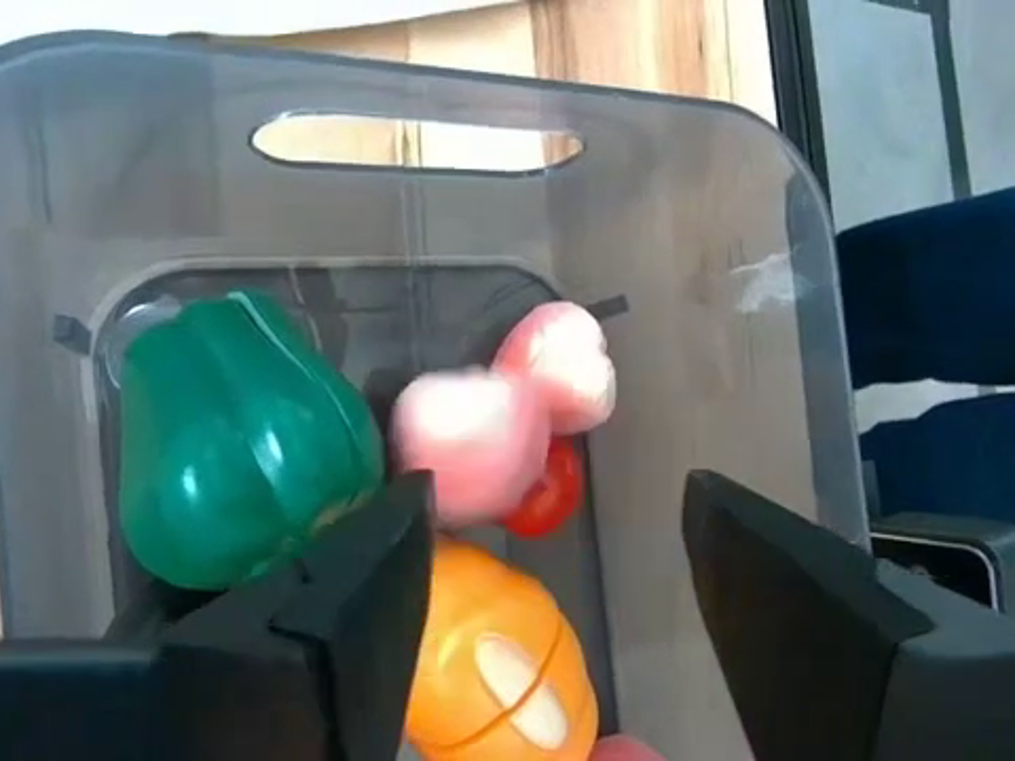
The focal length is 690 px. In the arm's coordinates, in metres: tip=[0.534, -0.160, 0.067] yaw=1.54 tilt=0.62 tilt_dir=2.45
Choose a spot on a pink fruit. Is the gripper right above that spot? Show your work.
Pink fruit: pixel (470, 415)
Going straight down, the gripper lands at: (480, 498)
Gap right in the image: about -0.003 m
Gap up in the image: about 0.018 m
Image right, in the arm's axes = (cos(yaw), sin(yaw)) = (cos(1.54), sin(1.54)) = (0.031, 1.000)
Image up, in the arm's axes = (-sin(yaw), cos(yaw)) = (-1.000, 0.031)
Move = gap right * image right + gap up * image up = -0.003 * (0.031, 1.000) + 0.018 * (-1.000, 0.031) = (-0.018, -0.002) m
Target = tip + move = (0.534, -0.160) + (-0.018, -0.002) = (0.516, -0.162) m
Distance to move = sqrt((-0.018)^2 + (-0.002)^2) = 0.018 m
Lined up (within 0.02 m)? 0.018 < 0.02, so yes
